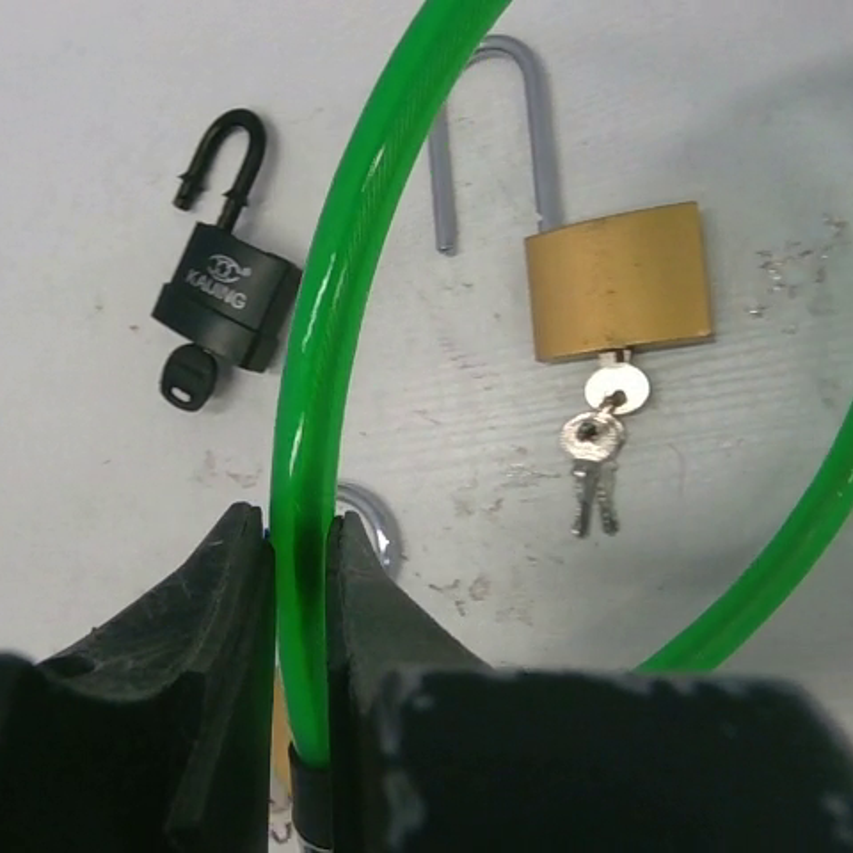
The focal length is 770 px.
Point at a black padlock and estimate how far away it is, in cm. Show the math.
Location: (228, 294)
Edge pixels: (207, 399), (260, 120)
Apparent size = √((260 - 207)² + (399 - 120)²) = 284 px
Physical size ≈ 12.4 cm
Depth = focal length · physical size / apparent size = 770 · 12.4 / 284 = 33.6 cm
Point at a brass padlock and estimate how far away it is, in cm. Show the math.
Location: (615, 265)
Edge pixels: (529, 296), (705, 269)
Apparent size = √((705 - 529)² + (296 - 269)²) = 178 px
Physical size ≈ 5.6 cm
Depth = focal length · physical size / apparent size = 770 · 5.6 / 178 = 24.2 cm
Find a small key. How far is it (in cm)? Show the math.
Location: (594, 430)
Edge pixels: (590, 410), (604, 532)
Apparent size = √((604 - 590)² + (532 - 410)²) = 123 px
Physical size ≈ 4.3 cm
Depth = focal length · physical size / apparent size = 770 · 4.3 / 123 = 26.9 cm
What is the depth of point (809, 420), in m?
0.242
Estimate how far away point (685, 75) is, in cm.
26.0
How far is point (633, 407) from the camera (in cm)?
26.1
